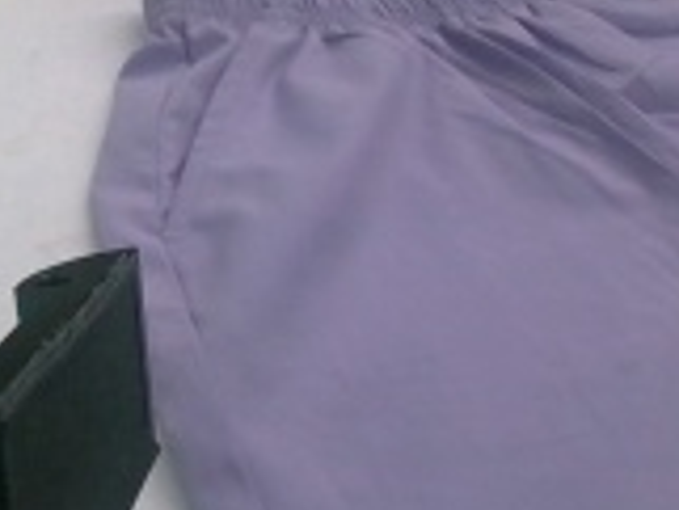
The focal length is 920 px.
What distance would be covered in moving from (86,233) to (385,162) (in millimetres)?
106

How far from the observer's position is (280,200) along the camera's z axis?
0.955ft

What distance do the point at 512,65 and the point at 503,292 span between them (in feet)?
0.488

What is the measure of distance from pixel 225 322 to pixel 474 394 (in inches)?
2.68

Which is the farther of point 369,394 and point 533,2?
point 533,2

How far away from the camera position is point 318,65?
14.47 inches

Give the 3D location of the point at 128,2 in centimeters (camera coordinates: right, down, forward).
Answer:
(-8.7, -10.5, 38.9)

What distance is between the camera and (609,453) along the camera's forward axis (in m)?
0.224

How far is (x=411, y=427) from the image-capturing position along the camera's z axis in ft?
0.731

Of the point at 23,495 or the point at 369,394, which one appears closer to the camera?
the point at 23,495

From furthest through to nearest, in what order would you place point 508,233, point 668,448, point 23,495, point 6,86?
1. point 6,86
2. point 508,233
3. point 668,448
4. point 23,495

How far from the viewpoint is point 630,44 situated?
0.420 m

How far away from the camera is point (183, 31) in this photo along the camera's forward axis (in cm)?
36.3

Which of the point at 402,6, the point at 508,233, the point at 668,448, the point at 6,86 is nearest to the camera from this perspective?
the point at 668,448

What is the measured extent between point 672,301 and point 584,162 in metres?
0.077

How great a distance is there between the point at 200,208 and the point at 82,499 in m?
0.200

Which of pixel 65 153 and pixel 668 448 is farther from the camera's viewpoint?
pixel 65 153

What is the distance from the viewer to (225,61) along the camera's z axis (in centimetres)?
36.2

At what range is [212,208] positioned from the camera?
28.2 centimetres

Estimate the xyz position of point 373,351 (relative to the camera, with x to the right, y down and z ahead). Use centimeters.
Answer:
(0.9, 2.6, 24.3)

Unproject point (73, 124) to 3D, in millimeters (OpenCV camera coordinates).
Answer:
(-88, -43, 310)

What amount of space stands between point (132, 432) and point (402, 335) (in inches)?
6.12

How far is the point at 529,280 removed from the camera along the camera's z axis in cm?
27.6
